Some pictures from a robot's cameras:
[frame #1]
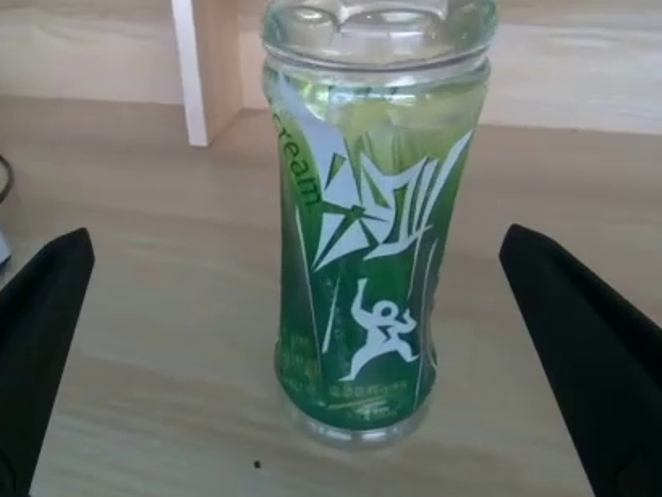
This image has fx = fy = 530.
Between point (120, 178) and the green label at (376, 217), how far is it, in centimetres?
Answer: Around 33.6 cm.
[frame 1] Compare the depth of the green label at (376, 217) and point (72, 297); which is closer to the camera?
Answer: Going with point (72, 297).
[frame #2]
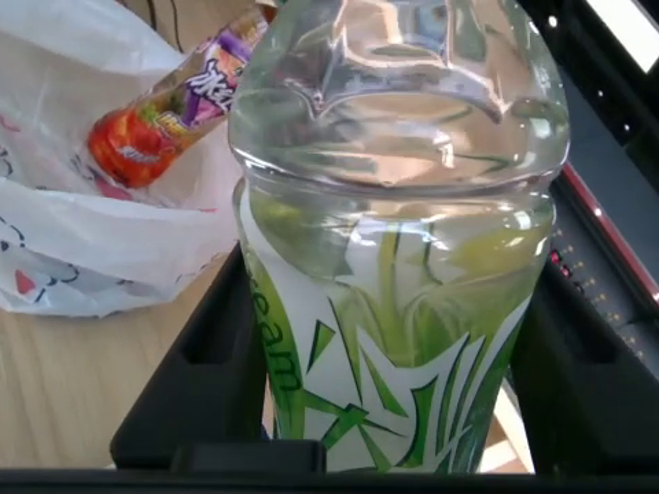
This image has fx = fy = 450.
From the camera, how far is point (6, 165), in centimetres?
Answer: 28.4 cm from the camera.
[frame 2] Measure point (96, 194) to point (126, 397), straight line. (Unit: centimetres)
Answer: I get 15.6 cm.
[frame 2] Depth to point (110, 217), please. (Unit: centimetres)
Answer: Maybe 24.4 cm.
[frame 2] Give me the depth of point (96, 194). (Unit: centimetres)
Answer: Roughly 34.3 cm from the viewpoint.
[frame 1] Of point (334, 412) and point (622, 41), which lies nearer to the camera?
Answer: Point (334, 412) is nearer.
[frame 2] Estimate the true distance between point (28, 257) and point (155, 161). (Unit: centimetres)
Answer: My estimate is 15.7 cm.
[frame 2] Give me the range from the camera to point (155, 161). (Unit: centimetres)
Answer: Looks like 37.5 cm.
